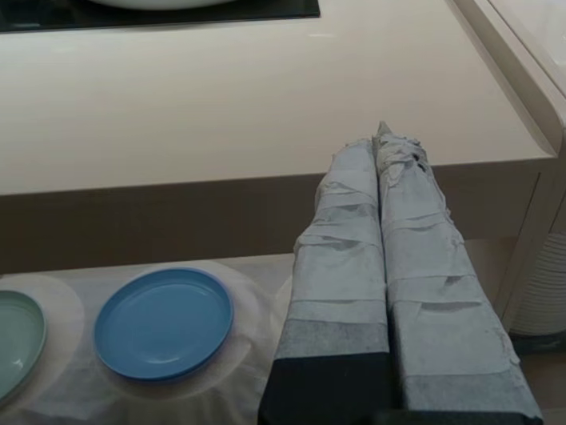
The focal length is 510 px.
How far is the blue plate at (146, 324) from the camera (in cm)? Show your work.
True size ≈ 19.1 cm
Opposite edges: (96, 324), (231, 324)
Size in pixels = 231 − 96 = 135 px
Depth = focal length × true size ÷ size in pixels = 510 × 19.1 ÷ 135 = 72.2 cm
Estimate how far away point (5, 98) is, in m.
0.454
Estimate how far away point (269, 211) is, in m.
0.394
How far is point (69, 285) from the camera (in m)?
0.805
